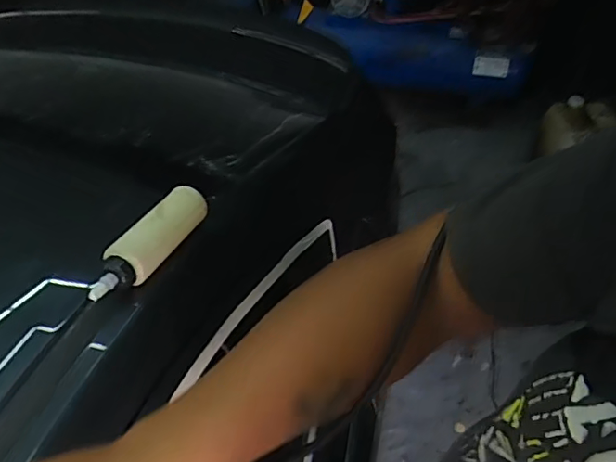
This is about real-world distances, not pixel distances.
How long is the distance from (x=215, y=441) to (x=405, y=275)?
6.50 inches

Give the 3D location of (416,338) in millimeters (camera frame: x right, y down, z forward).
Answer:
(75, 74, 372)

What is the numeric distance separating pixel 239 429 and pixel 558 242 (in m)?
0.24

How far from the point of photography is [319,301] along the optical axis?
14.76 inches

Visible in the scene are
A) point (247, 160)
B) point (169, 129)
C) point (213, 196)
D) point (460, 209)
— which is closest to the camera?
point (460, 209)

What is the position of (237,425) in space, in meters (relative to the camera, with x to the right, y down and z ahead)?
(-0.043, 0.118, 0.326)

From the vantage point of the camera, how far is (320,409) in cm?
34.2

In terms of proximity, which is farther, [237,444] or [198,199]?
[198,199]

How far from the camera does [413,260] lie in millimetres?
380

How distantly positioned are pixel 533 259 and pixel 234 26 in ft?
4.70

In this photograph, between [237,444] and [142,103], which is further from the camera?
[142,103]

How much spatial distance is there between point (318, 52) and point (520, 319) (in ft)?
4.58

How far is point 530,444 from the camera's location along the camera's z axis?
0.33 meters

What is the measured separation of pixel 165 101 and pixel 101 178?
0.77 meters

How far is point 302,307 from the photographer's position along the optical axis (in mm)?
372

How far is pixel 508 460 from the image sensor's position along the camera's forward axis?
0.35 metres

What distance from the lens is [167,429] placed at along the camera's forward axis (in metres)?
0.32

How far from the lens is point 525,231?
351 millimetres

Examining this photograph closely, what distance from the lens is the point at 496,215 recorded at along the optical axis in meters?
0.35

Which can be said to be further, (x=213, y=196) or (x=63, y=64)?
(x=63, y=64)

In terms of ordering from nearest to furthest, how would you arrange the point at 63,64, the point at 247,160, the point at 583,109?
the point at 247,160
the point at 63,64
the point at 583,109

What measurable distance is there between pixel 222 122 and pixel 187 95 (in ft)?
0.43

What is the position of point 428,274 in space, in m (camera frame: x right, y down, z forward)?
(0.082, 0.030, 0.367)
